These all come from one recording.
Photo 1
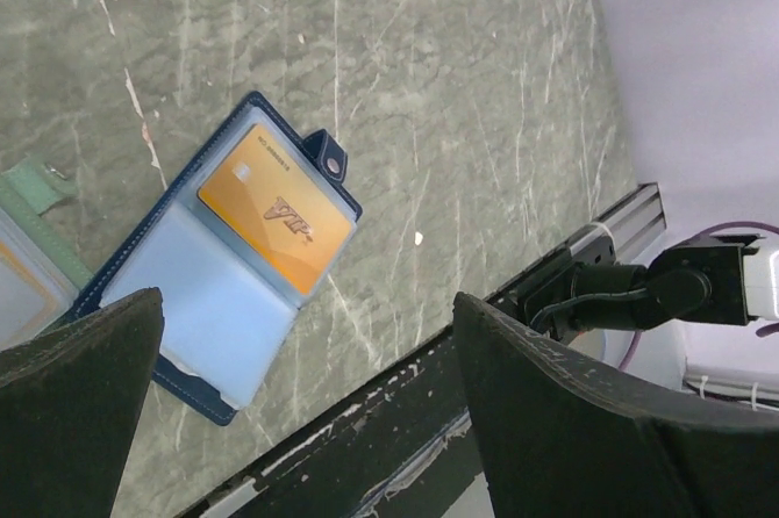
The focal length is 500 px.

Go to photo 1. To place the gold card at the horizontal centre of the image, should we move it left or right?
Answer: right
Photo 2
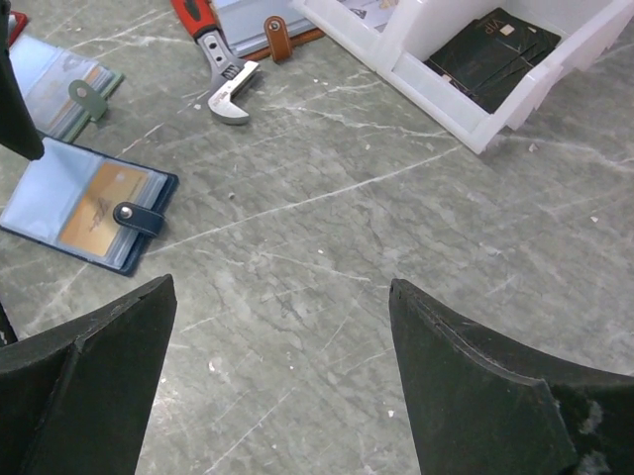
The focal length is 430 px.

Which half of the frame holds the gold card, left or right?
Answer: left
